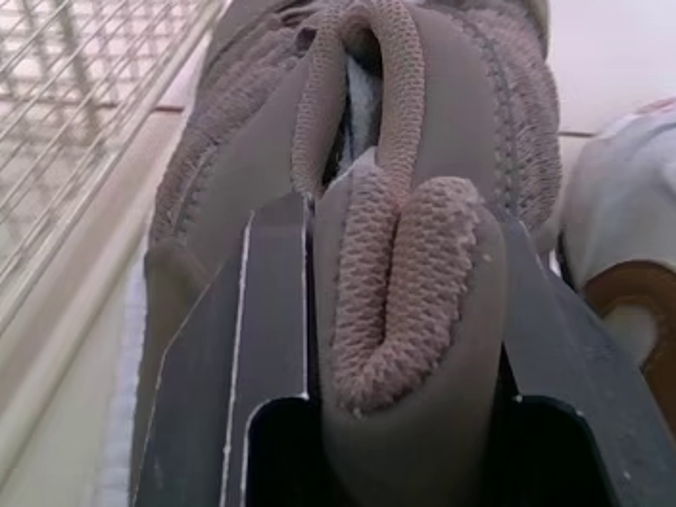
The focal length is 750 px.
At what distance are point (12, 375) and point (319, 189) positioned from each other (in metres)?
0.112

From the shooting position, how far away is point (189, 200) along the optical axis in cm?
11.6

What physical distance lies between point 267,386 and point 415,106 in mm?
51

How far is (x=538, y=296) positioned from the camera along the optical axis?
69 millimetres

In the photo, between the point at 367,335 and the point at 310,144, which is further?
the point at 310,144

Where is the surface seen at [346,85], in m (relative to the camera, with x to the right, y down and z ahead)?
(0.001, -0.025, 0.110)

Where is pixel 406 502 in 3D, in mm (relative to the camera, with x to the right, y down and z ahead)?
(6, 21, 65)

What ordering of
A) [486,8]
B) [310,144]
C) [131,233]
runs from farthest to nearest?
[131,233] → [486,8] → [310,144]

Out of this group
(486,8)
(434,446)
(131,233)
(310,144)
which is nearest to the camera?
(434,446)

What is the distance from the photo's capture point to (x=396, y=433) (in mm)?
63

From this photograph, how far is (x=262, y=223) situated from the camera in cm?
7.9

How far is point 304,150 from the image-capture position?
0.105 meters

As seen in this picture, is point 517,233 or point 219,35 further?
point 219,35

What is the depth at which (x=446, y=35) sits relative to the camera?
11.3 centimetres

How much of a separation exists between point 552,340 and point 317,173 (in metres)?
0.046

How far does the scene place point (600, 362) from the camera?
2.54 inches

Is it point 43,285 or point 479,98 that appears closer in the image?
point 479,98

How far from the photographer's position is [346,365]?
64 mm

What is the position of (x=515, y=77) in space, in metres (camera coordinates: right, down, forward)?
(0.030, -0.030, 0.127)

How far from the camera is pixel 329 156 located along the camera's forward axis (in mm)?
105
